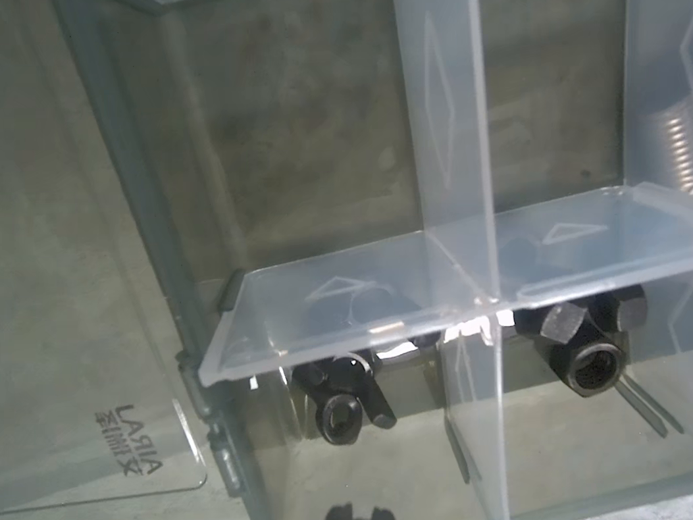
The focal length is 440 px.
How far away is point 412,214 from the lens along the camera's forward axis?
0.461ft

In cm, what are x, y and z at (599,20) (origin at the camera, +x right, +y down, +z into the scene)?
(7.2, -6.3, 12.6)

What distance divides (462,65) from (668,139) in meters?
0.074

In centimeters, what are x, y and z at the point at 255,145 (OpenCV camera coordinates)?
(-2.7, -3.1, 13.1)

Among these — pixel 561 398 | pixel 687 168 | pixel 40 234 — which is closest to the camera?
pixel 687 168

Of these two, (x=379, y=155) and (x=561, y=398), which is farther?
(x=561, y=398)

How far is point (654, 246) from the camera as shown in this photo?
0.098 metres

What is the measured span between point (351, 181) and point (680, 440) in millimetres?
129

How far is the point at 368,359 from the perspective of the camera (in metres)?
0.156

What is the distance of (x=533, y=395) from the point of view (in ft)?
0.556

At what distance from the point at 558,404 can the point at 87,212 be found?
0.573 ft

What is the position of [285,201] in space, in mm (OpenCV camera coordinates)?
(-19, -16, 137)

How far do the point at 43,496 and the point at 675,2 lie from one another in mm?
250

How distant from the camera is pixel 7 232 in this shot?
0.135m

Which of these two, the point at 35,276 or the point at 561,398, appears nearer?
the point at 35,276

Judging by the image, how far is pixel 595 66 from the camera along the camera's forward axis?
0.427ft

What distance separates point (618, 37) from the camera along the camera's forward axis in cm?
12.8

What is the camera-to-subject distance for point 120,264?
0.141 meters

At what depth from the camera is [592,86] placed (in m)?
0.132

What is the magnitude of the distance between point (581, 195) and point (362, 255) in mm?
73

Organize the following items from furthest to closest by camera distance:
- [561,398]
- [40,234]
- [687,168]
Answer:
1. [561,398]
2. [40,234]
3. [687,168]

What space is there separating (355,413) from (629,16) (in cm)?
13.9
